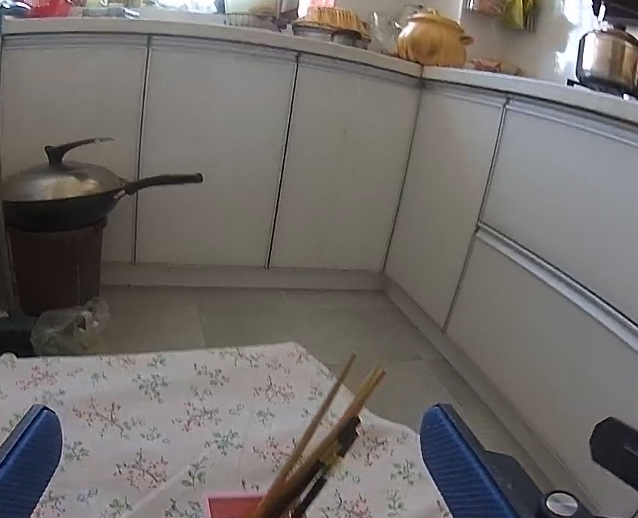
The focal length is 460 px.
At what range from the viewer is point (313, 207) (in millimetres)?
1375

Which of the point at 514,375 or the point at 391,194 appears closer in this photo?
the point at 514,375

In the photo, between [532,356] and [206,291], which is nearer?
[532,356]

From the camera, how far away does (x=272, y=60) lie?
1158 mm

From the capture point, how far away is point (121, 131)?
1088mm

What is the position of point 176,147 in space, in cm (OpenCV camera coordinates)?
(-37.3, -30.4, 115.9)

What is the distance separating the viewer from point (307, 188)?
134.3 cm

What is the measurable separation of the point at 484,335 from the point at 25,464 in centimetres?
111.5

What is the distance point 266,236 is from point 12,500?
1300 mm

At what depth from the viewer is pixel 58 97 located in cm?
98.7

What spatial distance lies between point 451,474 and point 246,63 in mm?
1204

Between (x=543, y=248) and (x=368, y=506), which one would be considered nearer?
(x=368, y=506)

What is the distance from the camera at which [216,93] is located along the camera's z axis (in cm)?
114.1

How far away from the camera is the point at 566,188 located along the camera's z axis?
2.778ft

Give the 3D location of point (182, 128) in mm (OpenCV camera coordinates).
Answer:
(-353, -351, 1144)

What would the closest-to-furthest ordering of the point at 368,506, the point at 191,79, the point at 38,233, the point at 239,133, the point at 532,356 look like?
the point at 368,506, the point at 38,233, the point at 532,356, the point at 191,79, the point at 239,133

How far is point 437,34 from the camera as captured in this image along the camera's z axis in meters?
1.22

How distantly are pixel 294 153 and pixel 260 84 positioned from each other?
0.22 meters

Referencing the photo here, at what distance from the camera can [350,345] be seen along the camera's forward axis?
1.25 meters

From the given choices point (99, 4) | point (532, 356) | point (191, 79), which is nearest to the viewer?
point (532, 356)

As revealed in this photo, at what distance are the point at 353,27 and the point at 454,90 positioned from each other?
0.40m

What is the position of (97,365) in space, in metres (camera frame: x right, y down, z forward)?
(-0.287, 0.139, 0.538)

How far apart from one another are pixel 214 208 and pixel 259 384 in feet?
2.56
